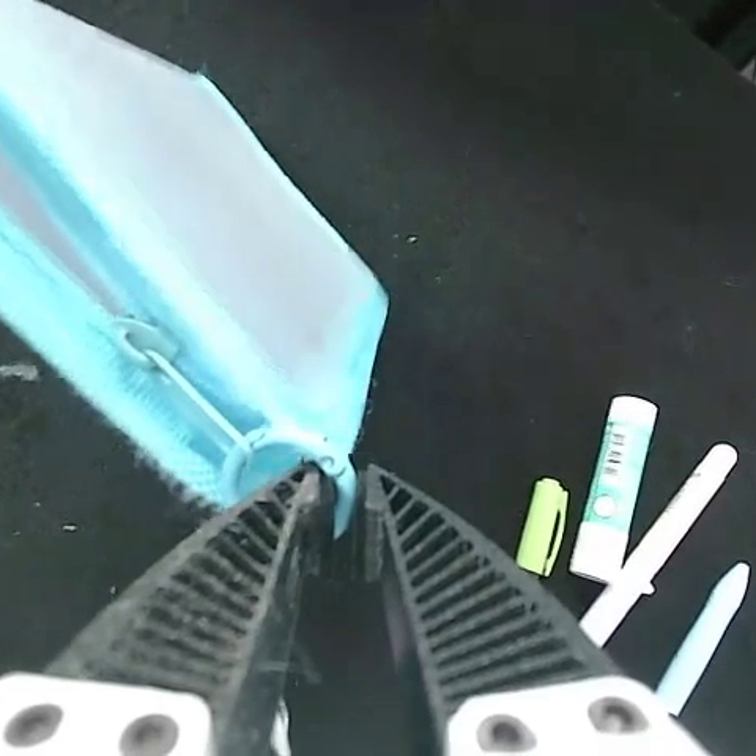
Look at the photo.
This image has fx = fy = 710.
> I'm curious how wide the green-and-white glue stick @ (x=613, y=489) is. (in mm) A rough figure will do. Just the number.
20
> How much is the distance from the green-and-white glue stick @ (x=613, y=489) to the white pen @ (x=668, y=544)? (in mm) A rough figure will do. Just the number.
34
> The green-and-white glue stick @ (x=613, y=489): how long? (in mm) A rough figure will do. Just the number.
83
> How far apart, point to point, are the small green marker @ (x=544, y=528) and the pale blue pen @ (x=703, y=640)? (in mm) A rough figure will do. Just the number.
84
